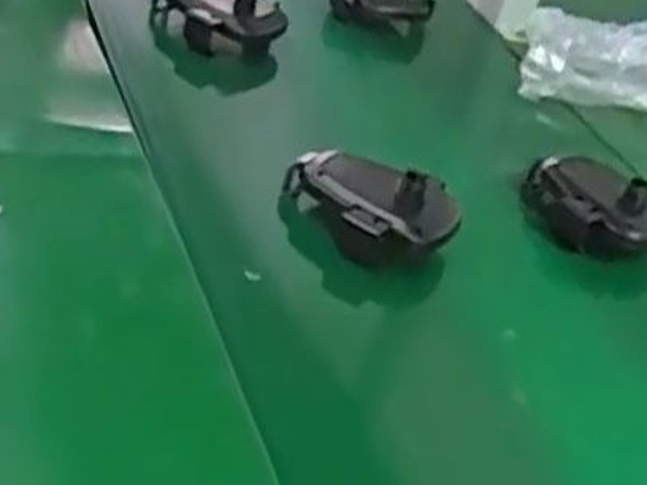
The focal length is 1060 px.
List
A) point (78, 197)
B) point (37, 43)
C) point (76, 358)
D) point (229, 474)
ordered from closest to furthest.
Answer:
point (229, 474) < point (76, 358) < point (78, 197) < point (37, 43)

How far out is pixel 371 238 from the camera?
673 mm

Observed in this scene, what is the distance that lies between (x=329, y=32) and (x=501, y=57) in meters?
0.204

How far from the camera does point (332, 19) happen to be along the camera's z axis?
1.030 meters

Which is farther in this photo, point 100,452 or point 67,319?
point 67,319

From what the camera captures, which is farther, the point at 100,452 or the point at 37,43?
the point at 37,43

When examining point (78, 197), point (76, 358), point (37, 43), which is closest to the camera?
point (76, 358)

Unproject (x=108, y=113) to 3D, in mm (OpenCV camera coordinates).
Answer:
(-148, -89, 725)

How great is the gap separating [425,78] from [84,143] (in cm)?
49.5

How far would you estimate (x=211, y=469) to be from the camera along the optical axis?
1.625ft

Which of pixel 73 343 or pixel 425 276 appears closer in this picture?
pixel 73 343

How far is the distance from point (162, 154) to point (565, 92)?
378 mm

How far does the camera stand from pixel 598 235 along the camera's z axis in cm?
73.6

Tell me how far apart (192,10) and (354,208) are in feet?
1.049

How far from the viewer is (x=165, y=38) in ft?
3.034

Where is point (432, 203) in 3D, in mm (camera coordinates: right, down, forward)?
(71, -26, 703)

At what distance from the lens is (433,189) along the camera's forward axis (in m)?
0.711

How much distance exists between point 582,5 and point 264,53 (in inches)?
23.76

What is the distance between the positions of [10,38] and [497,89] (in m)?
0.538

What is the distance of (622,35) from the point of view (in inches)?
37.25

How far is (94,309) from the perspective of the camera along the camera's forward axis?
1.864 feet

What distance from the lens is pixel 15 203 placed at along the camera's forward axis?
619 millimetres

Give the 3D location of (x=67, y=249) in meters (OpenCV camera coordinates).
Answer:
(-0.147, 0.004, 0.607)
